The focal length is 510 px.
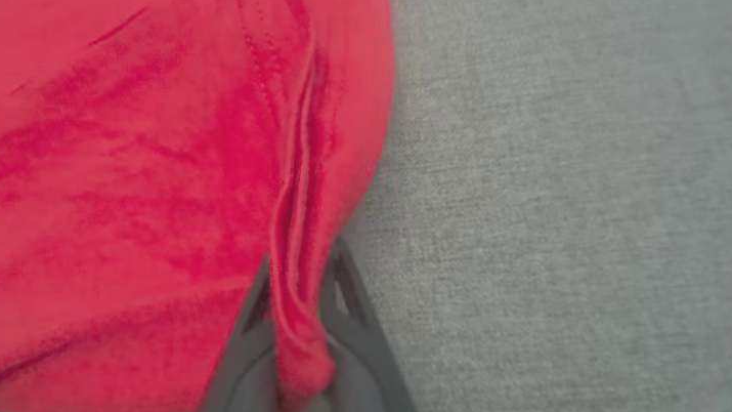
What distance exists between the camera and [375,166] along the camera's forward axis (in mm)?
124

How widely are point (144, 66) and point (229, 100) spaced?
0.103ft

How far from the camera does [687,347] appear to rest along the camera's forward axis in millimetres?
109

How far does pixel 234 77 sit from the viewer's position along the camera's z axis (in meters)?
0.135

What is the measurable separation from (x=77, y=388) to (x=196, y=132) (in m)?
0.071

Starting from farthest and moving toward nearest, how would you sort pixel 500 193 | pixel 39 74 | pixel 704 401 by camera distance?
pixel 39 74
pixel 500 193
pixel 704 401

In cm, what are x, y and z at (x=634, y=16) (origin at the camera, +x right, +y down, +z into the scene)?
(7.2, -5.1, 14.6)

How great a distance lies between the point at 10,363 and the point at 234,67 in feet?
0.309

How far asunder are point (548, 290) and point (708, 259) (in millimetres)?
34

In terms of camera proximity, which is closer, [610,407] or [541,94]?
[610,407]

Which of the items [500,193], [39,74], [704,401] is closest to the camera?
[704,401]

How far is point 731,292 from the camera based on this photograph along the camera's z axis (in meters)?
0.113

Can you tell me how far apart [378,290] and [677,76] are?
0.094 m

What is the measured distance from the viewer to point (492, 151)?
0.429ft

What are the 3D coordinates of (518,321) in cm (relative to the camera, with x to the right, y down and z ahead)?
(3.2, 2.5, 11.4)

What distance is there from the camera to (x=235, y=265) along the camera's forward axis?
115 millimetres

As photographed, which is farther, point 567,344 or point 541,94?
point 541,94

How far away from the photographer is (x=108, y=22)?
158mm

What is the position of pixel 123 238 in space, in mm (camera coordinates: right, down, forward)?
(-63, 8, 123)

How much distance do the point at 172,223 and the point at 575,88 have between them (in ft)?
0.358

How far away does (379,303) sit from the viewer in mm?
117

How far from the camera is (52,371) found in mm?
113

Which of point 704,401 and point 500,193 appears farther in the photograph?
point 500,193
